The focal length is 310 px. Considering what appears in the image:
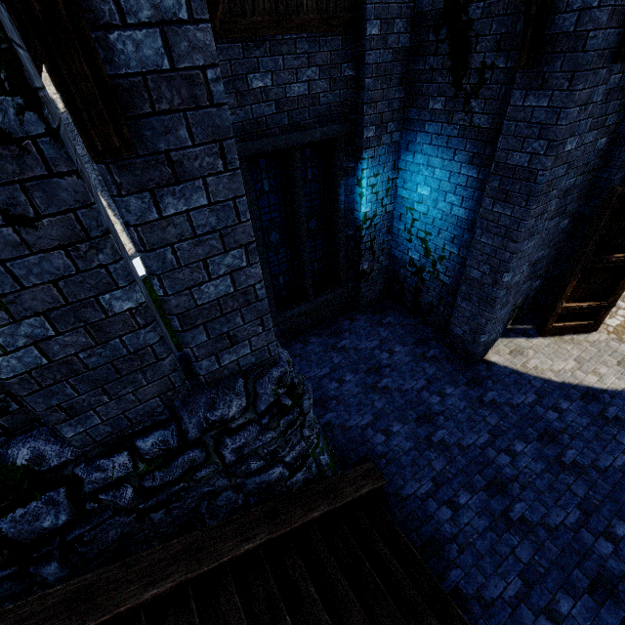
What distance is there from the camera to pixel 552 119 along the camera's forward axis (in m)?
4.13

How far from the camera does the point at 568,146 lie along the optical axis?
173 inches

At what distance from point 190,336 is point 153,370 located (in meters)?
0.41

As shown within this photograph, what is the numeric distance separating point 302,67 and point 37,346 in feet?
17.8

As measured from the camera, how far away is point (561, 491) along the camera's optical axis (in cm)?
498

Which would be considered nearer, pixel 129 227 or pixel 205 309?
pixel 129 227

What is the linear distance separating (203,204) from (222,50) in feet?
12.3

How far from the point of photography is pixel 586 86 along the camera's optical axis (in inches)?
153

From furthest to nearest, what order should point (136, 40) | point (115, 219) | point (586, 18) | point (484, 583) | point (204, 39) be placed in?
1. point (115, 219)
2. point (484, 583)
3. point (586, 18)
4. point (204, 39)
5. point (136, 40)

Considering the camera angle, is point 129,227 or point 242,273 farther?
point 242,273

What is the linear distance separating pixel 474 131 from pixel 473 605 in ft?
23.0

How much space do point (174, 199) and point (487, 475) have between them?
6.09 metres

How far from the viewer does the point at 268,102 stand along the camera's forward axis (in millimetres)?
5047

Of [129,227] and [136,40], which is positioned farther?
[129,227]

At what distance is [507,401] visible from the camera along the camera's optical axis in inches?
247

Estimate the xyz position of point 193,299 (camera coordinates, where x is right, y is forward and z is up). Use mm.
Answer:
(-941, 2479, 105)

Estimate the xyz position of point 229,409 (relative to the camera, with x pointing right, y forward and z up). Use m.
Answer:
(-0.82, 3.09, -0.96)

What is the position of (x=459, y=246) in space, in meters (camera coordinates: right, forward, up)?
(3.03, 6.45, 1.36)

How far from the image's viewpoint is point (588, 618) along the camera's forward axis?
3.88 meters

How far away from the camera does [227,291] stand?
8.55ft

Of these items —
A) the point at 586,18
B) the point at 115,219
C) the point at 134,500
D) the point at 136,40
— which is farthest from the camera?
the point at 115,219

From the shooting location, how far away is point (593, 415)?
5.92 metres

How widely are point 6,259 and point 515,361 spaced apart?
832cm
